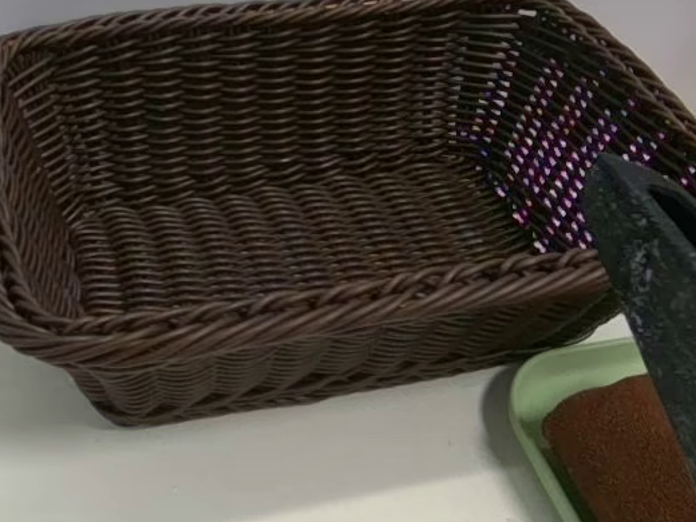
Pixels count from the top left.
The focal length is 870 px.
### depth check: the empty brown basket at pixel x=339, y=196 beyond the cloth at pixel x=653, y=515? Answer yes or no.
Yes.

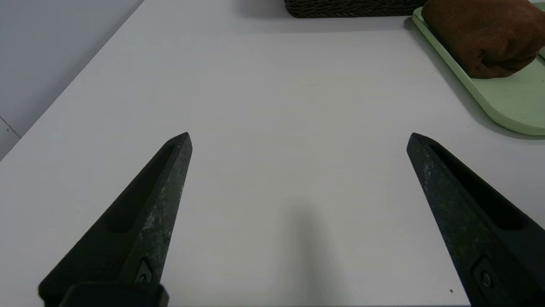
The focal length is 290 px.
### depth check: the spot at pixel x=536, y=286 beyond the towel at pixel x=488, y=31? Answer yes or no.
No.

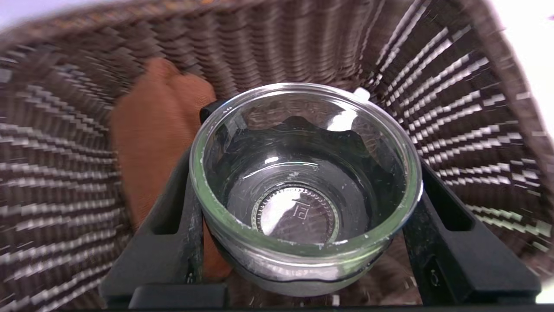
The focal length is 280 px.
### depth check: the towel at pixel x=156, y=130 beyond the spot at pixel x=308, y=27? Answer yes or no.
No.

